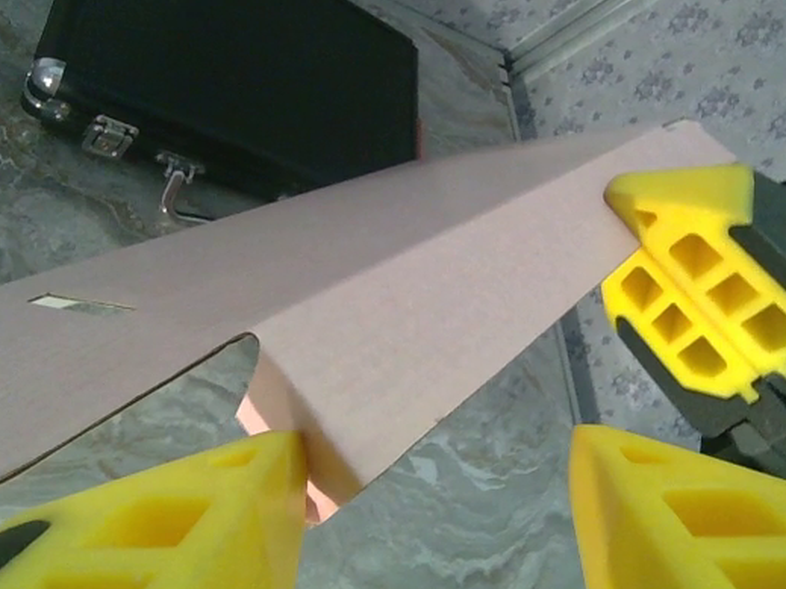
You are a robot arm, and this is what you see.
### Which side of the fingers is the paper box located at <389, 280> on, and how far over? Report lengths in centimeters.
left 0.8

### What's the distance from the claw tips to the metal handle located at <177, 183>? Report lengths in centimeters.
37.9

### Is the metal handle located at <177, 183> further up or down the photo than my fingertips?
up

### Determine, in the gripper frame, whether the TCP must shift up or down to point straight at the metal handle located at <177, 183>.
down

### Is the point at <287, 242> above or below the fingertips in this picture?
above

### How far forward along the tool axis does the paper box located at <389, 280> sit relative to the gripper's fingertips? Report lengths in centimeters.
2.7

